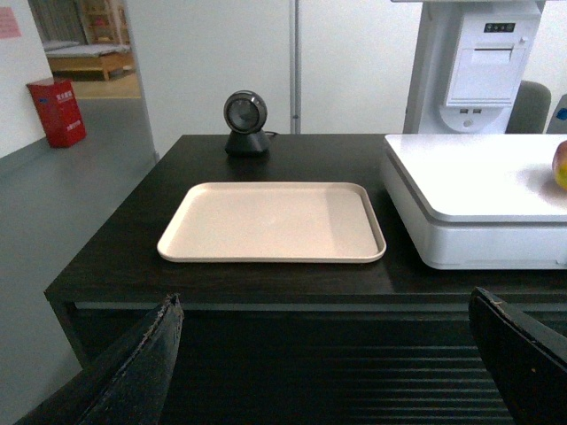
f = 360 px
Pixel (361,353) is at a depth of 0.434 m.
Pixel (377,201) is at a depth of 0.586 m.
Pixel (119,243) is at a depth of 0.489 m.
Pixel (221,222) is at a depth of 0.536 m.
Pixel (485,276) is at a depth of 0.418 m.
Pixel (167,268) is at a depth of 0.443 m.
